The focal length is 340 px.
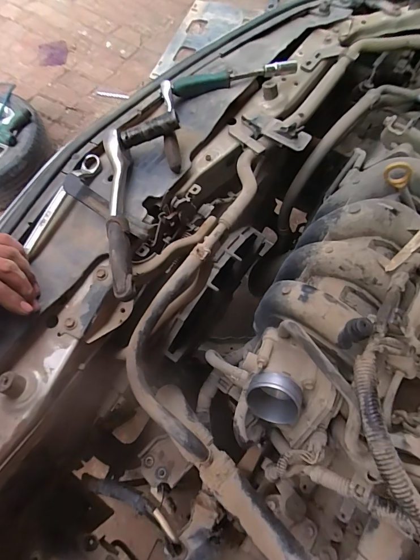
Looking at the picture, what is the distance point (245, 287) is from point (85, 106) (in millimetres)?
1208

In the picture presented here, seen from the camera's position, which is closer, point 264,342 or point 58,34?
point 264,342

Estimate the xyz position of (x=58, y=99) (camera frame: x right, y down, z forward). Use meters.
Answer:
(-0.769, -0.915, 1.701)

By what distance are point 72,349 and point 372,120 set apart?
0.750 m

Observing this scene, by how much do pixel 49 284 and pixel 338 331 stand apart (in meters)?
0.342

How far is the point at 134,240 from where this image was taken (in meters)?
0.418

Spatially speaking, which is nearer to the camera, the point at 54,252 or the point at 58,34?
the point at 54,252

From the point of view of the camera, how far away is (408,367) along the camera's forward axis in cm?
35.1

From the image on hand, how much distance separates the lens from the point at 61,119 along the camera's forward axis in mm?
1676

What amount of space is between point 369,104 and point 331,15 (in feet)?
0.520

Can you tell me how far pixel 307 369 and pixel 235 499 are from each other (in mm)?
183

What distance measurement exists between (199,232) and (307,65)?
0.362m

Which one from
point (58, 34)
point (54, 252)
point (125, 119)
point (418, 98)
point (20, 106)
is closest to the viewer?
point (54, 252)

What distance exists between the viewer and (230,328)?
1.410m

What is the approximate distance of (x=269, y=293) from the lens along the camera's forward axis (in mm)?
458

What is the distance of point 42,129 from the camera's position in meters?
1.523

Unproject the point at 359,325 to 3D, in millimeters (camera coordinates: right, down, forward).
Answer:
(152, 46, 342)

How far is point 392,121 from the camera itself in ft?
1.740

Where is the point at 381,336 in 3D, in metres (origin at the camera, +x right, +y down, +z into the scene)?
(0.174, 0.057, 0.341)

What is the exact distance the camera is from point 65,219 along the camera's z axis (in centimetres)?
42.1

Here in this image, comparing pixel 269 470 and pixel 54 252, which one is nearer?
pixel 54 252

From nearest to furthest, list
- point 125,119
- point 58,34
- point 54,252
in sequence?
point 54,252 → point 125,119 → point 58,34

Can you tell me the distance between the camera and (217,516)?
0.493 metres
